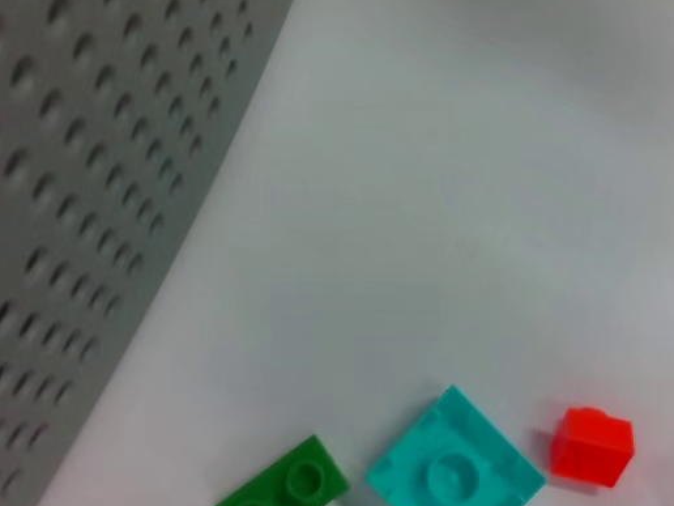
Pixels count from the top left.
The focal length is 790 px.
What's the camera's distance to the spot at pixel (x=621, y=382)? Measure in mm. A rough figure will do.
approx. 205 millimetres
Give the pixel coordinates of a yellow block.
not in view
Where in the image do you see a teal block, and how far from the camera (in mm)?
(x=455, y=484), 193 millimetres
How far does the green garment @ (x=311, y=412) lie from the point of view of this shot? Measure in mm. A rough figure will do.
green garment not visible
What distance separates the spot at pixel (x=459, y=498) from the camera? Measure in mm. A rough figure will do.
approx. 192 millimetres
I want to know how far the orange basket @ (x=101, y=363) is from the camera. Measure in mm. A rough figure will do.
not in this picture
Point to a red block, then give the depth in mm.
(x=592, y=447), 189 millimetres
